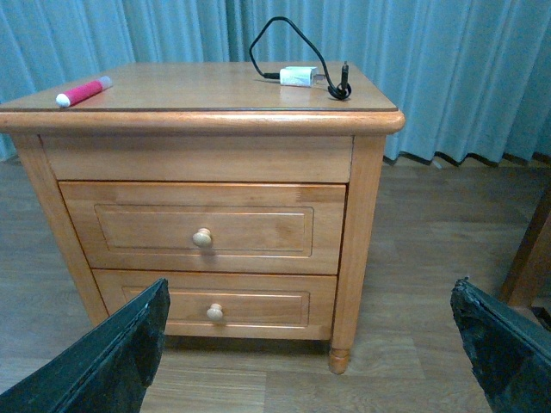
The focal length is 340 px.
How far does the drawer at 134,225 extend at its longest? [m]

Around 0.366 m.

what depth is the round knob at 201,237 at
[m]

Around 0.450 m.

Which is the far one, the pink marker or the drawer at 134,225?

The drawer.

